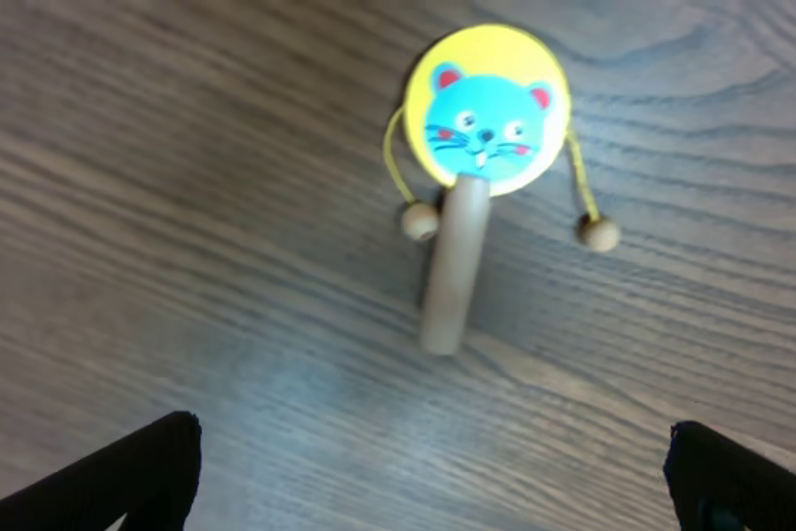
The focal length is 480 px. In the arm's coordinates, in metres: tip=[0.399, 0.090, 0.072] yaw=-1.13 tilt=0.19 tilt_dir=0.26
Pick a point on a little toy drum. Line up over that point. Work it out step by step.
Little toy drum: at (479, 130)
Going straight down, the gripper lands at: (426, 319)
Offset right in the picture ≈ 0.016 m
Offset up in the picture ≈ 0.060 m
Picture right, in the arm's axes = (cos(yaw), sin(yaw)) = (cos(-1.13), sin(-1.13)) = (0.427, -0.904)
Picture up, in the arm's axes = (-sin(yaw), cos(yaw)) = (0.904, 0.427)
Move = offset right * picture right + offset up * picture up = 0.016 * (0.427, -0.904) + 0.060 * (0.904, 0.427) = (0.061, 0.011) m
Target = tip + move = (0.399, 0.090) + (0.061, 0.011) = (0.460, 0.101) m
Length of the move = sqrt(0.061^2 + 0.011^2) = 0.062 m
Lined up before moving (within 0.02 m)? 0.062 >= 0.02, so no
